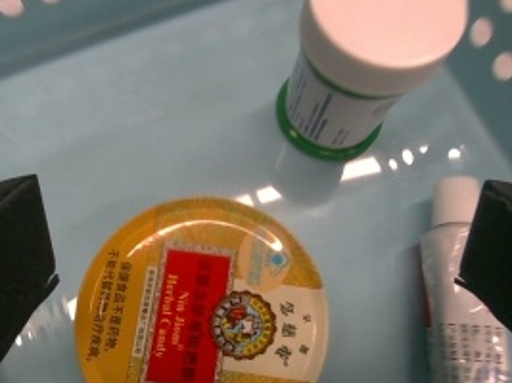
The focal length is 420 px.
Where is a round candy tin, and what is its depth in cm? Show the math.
Position in the image: (202, 313)
Edge pixels: (75, 326), (326, 326)
Apparent size = 326 - 75 = 251 px
Physical size ≈ 6.9 cm
Distance from the camera = focal length × physical size / apparent size = 420 × 6.9 / 251 = 11.5 cm
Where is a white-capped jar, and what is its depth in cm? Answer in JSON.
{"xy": [378, 43], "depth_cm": 10.2}
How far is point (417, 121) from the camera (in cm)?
15.7
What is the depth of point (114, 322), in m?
0.114
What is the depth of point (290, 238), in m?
0.120
